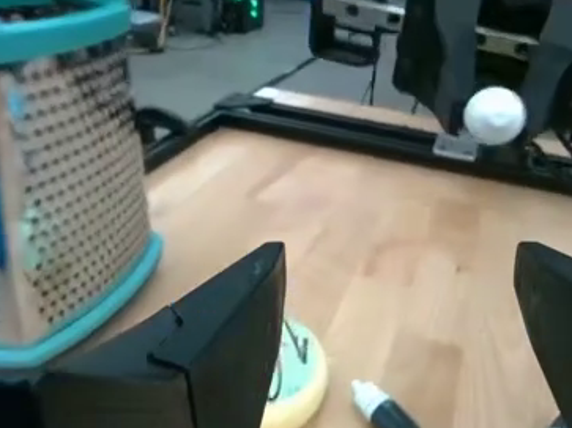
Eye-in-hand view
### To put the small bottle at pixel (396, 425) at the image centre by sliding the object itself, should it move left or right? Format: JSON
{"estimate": "left"}

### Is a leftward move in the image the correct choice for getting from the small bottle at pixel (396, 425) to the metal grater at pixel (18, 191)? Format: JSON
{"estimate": "yes"}

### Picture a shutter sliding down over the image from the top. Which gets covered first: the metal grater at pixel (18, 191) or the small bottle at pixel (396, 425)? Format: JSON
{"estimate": "the metal grater"}

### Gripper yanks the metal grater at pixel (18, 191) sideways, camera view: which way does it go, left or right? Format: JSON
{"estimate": "right"}

